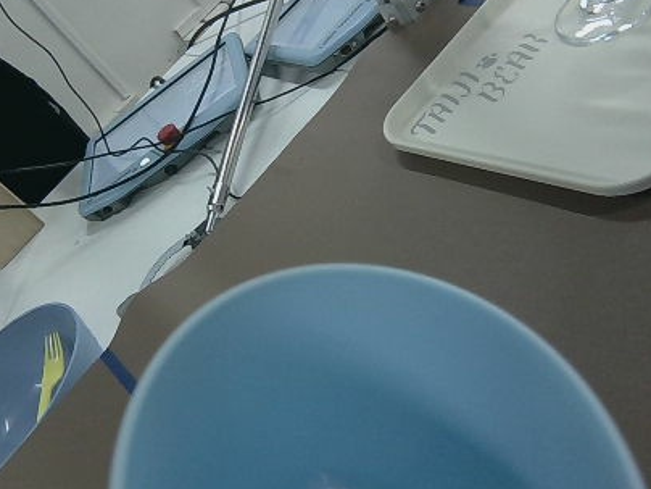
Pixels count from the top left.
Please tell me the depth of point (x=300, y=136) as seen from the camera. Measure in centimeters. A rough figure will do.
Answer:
approx. 62 cm
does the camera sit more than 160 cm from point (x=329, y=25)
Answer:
no
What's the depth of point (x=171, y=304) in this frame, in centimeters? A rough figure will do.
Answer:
approx. 56 cm
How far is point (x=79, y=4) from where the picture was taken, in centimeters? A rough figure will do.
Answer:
approx. 226 cm
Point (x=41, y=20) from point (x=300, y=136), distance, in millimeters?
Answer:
approx. 1903 mm
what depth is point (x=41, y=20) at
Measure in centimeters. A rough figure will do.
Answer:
approx. 221 cm
